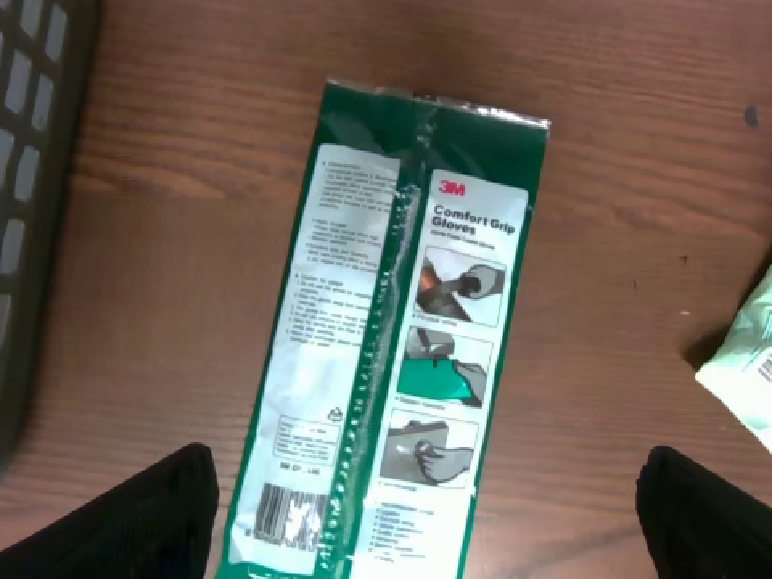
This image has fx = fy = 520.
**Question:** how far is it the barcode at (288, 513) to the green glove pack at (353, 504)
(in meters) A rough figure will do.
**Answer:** I'd say 0.03 m.

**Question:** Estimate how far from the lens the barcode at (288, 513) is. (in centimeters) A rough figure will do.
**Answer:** Around 28 cm.

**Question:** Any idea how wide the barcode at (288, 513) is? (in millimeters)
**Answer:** Close to 34 mm.

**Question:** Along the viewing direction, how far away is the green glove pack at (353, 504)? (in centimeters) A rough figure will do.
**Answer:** 28 cm, roughly.

